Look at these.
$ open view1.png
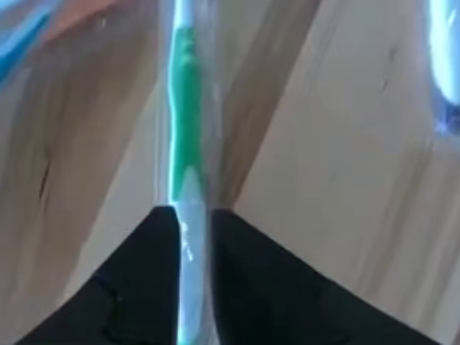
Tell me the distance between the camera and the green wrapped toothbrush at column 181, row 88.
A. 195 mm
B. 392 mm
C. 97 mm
A. 195 mm
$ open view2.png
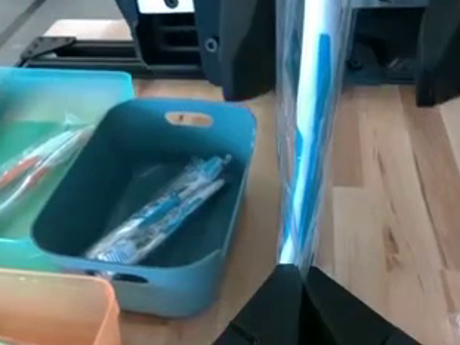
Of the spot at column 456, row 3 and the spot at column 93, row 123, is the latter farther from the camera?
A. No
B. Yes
B. Yes
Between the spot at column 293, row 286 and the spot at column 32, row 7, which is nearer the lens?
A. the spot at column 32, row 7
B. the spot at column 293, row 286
B. the spot at column 293, row 286
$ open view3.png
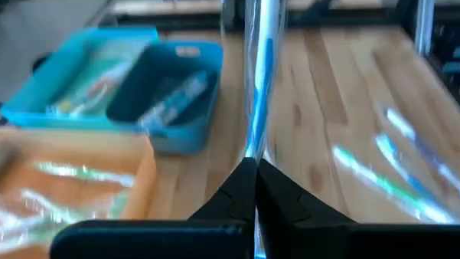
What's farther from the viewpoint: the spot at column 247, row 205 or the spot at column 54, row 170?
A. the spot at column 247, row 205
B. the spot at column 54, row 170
B. the spot at column 54, row 170
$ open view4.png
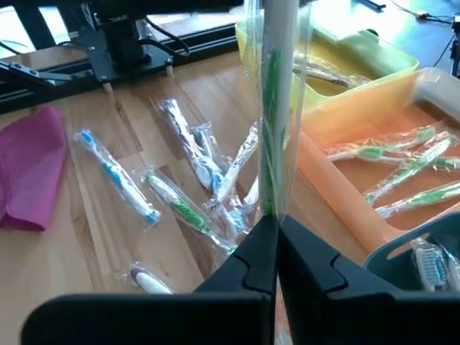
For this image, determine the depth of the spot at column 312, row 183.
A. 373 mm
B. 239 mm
A. 373 mm
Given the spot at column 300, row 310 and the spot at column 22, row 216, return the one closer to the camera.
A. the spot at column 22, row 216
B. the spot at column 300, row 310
B. the spot at column 300, row 310
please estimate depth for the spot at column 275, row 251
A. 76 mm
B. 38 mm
A. 76 mm
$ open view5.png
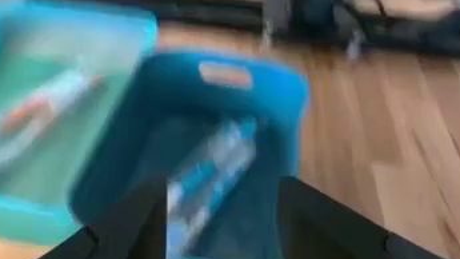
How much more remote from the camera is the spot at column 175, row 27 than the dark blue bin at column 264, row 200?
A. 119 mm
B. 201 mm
B. 201 mm
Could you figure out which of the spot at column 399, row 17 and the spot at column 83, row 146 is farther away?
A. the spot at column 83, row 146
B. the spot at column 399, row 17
B. the spot at column 399, row 17
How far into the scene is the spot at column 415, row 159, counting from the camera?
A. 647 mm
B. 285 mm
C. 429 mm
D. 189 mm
C. 429 mm
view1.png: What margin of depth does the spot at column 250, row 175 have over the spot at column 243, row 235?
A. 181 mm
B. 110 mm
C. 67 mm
B. 110 mm
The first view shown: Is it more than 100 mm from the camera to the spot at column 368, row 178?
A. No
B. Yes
B. Yes
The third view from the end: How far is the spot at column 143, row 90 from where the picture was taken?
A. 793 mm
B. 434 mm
B. 434 mm
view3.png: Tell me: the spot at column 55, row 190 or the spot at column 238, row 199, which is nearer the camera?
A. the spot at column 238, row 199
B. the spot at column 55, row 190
A. the spot at column 238, row 199
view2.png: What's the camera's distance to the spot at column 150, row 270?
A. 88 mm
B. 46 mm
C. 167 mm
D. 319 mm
D. 319 mm
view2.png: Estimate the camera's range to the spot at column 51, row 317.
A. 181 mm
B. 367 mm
B. 367 mm
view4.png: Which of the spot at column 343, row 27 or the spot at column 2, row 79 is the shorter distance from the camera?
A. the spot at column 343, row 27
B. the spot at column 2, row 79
B. the spot at column 2, row 79
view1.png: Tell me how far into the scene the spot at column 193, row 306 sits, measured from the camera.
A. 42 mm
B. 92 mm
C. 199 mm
C. 199 mm
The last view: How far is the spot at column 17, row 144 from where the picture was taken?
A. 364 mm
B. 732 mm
A. 364 mm
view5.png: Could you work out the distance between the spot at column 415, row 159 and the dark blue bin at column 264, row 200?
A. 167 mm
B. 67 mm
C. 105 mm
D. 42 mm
A. 167 mm
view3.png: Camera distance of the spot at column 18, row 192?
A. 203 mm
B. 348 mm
B. 348 mm
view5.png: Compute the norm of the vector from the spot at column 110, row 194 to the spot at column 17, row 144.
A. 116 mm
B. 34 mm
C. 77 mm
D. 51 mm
A. 116 mm
